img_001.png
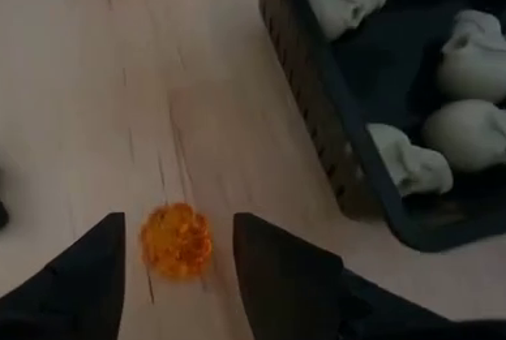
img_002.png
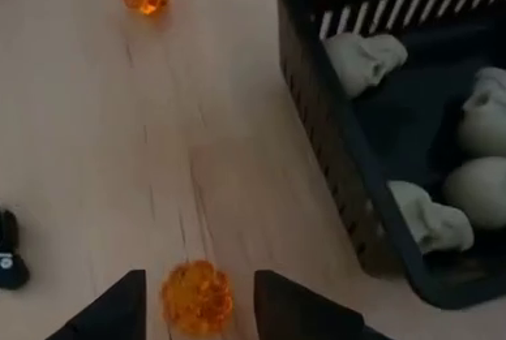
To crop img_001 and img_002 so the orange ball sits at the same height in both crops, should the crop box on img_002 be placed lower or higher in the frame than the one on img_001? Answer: lower
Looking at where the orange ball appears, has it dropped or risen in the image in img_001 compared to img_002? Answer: risen
